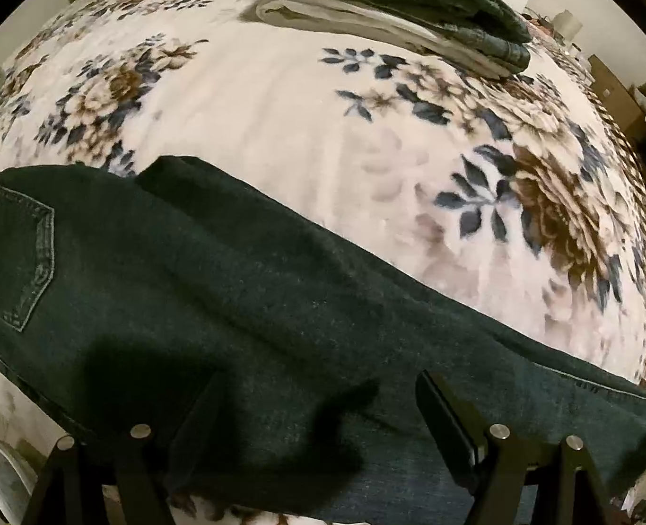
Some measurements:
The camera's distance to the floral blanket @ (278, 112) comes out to 19.2 cm.
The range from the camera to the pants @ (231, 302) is 13.9 cm.
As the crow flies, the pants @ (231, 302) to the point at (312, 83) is 18.5 cm.
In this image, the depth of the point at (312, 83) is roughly 20.6 cm.
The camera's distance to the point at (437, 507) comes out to 11.5 cm.
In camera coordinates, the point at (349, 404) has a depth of 13.3 cm.
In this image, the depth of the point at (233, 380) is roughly 13.1 cm.
